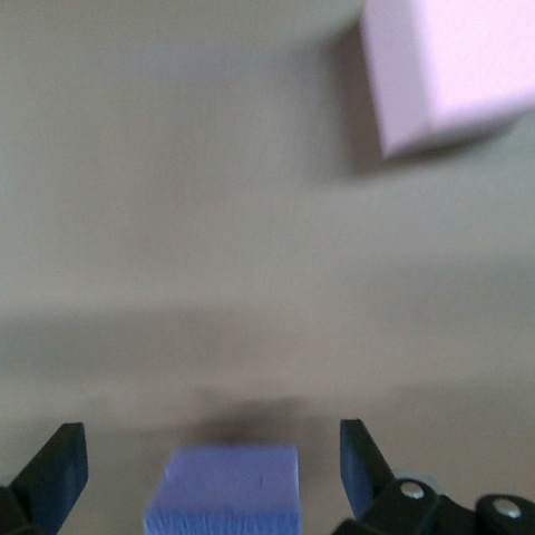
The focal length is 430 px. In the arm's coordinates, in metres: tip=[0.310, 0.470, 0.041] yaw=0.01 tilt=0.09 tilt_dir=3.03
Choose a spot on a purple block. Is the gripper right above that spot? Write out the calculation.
Purple block: at (224, 490)
Where the gripper would land: (228, 383)
Offset right in the image ≈ 0.004 m
Offset up in the image ≈ -0.024 m
Image right, in the arm's axes = (cos(yaw), sin(yaw)) = (cos(0.01), sin(0.01)) = (1.000, 0.010)
Image up, in the arm's axes = (-sin(yaw), cos(yaw)) = (-0.010, 1.000)
Move = offset right × image right + offset up × image up = 0.004 × (1.000, 0.010) + (-0.024) × (-0.010, 1.000) = (0.004, -0.024) m
Goal = tip + move = (0.310, 0.470) + (0.004, -0.024) = (0.314, 0.446) m
Length of the move = √(0.004² + (-0.024)²) = 0.024 m
Lined up (within 0.02 m)? 0.024 ≥ 0.02, so no
